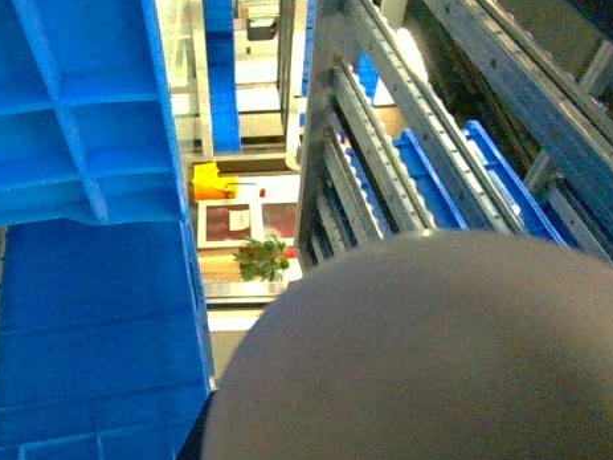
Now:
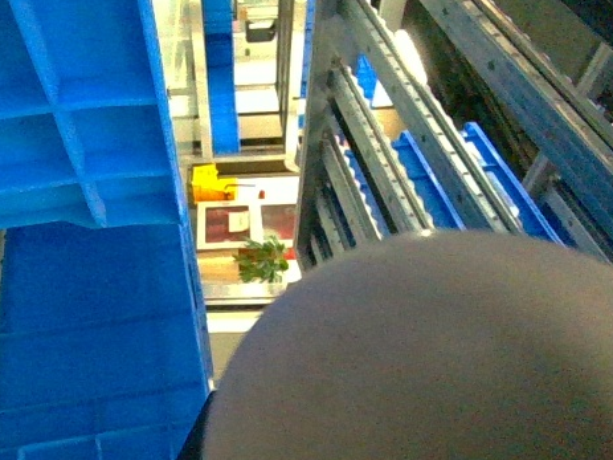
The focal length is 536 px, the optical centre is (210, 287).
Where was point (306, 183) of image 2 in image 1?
[307, 181]
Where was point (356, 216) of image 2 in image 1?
[357, 215]
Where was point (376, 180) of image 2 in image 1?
[377, 179]
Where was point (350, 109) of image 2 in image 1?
[351, 107]
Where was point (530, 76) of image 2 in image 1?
[532, 74]
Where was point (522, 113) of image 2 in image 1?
[523, 111]
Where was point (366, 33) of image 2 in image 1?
[367, 31]
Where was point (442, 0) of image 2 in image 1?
out of view
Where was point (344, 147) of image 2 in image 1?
[345, 146]
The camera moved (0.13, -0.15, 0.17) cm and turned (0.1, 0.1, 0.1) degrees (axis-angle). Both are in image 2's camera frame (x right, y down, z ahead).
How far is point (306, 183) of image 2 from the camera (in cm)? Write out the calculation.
Match in image 1: (307, 181)
Lens distortion: small
Without the rotation = (307, 181) rotated by (-0.1, -0.1, -0.1) degrees = (306, 182)
Disparity in y = 182 − 183 = -1 px, too small to triangulate
Estimated depth ≈ 112.4 cm
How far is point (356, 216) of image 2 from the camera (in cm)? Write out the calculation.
Match in image 1: (357, 215)
Lens distortion: small
Without the rotation = (357, 215) rotated by (-0.1, -0.1, -0.1) degrees = (356, 216)
Disparity in x = 356 − 356 = 0 px, too small to triangulate
Estimated depth ≈ 101.7 cm
